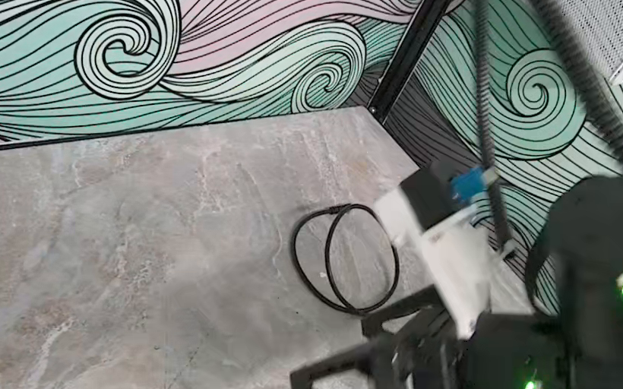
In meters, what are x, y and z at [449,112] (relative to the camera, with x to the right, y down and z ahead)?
(0.241, -0.129, 0.878)

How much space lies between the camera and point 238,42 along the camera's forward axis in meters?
0.69

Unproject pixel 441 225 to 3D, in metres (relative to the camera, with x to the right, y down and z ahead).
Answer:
(0.074, 0.017, 0.281)

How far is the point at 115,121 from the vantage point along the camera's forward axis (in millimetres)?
645

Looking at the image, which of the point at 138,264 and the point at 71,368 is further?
the point at 138,264

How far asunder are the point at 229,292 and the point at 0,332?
194 mm

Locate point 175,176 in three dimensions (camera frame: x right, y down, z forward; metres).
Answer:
(-0.153, -0.016, 0.613)

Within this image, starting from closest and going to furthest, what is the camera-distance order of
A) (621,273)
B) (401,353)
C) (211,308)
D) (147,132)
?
(621,273)
(401,353)
(211,308)
(147,132)

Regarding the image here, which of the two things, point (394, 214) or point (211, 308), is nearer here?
point (394, 214)

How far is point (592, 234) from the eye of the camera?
0.681 ft

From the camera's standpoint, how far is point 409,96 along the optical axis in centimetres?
93.0

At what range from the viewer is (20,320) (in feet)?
1.41

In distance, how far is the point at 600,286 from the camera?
199 mm

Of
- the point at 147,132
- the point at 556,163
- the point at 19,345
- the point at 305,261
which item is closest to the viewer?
the point at 19,345

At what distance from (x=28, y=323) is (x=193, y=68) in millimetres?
352

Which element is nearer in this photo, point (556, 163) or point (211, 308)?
point (211, 308)

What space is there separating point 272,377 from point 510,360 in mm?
273

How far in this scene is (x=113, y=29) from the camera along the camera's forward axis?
0.57 m

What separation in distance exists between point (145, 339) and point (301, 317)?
15.8 centimetres

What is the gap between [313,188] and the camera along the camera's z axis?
700 mm

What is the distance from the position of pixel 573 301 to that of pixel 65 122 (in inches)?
22.14

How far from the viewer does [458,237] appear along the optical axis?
28.6 cm

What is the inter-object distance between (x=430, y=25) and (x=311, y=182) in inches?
13.95
